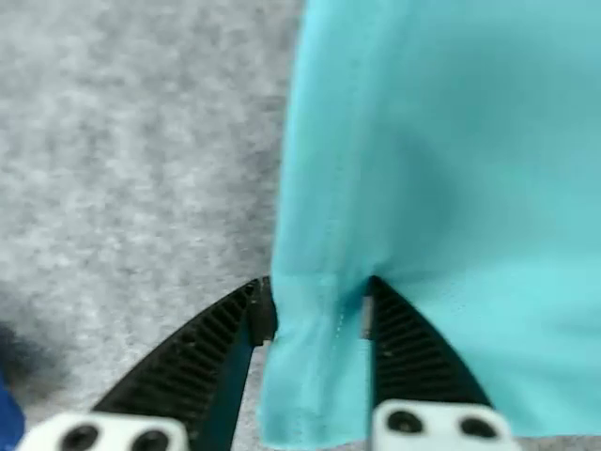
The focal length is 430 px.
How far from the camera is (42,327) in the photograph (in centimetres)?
11.9

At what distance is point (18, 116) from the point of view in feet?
0.273

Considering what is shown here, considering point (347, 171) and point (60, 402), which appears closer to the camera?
point (347, 171)

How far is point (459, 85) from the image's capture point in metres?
0.083

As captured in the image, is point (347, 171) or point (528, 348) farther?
point (528, 348)

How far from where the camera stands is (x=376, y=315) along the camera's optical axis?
0.102m

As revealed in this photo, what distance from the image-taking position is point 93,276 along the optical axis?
4.28 inches

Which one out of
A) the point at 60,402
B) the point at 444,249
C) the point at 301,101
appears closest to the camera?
the point at 301,101

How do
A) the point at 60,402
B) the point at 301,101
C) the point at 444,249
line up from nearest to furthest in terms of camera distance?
the point at 301,101 < the point at 444,249 < the point at 60,402

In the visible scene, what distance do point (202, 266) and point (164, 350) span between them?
0.90 inches

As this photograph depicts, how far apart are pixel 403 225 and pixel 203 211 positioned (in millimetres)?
47

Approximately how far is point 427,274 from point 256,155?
5.5cm

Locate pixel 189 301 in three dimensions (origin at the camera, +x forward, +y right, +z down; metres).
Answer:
(0.116, -0.027, 0.022)

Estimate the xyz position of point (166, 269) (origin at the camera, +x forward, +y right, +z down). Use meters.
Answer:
(0.109, -0.031, 0.012)

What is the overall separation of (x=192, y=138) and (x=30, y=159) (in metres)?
0.034

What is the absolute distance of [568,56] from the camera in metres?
0.080

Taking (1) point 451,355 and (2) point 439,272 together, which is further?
(2) point 439,272

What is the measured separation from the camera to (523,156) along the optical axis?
0.304ft

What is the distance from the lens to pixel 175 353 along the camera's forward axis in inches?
3.70

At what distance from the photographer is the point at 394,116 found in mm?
86

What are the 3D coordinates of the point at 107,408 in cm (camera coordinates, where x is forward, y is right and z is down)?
(8.1, -3.4, 3.6)

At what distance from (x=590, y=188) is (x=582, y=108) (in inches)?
0.82
